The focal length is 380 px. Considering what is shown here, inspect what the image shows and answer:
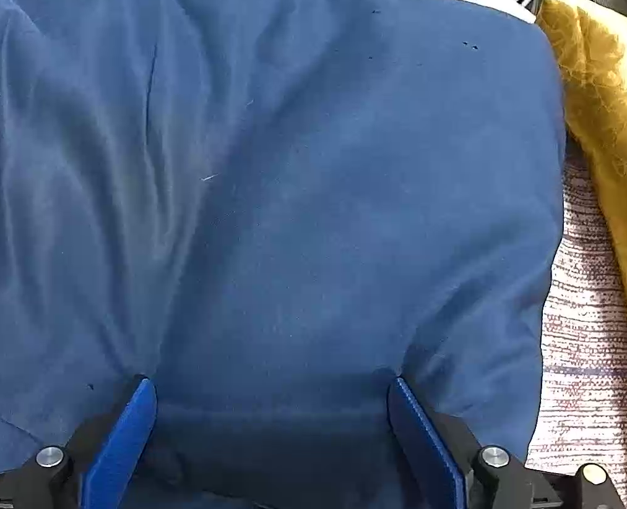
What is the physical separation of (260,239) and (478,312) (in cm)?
7.0

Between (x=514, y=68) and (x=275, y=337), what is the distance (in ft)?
0.47

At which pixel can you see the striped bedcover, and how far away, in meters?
(582, 325), 0.174 meters

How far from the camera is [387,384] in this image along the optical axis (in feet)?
0.34

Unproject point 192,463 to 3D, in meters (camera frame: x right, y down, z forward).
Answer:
(-0.034, 0.061, 0.095)

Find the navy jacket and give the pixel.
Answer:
(210, 176)

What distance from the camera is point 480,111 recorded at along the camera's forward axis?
0.12 m

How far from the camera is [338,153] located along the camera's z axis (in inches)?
4.54

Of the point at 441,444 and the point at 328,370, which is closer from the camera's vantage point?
the point at 441,444

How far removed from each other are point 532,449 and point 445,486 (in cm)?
12.1

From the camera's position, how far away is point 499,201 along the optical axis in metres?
0.12

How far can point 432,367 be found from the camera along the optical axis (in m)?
0.10

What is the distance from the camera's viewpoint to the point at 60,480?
5.5 cm

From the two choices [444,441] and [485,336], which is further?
[485,336]

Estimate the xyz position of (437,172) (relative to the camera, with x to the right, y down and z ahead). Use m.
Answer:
(0.040, -0.027, 0.117)

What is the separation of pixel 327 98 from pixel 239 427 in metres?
0.11

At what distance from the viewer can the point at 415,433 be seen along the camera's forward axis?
8.8 centimetres

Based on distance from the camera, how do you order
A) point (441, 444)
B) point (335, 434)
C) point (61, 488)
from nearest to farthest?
point (61, 488)
point (441, 444)
point (335, 434)

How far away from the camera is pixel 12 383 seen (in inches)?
3.37
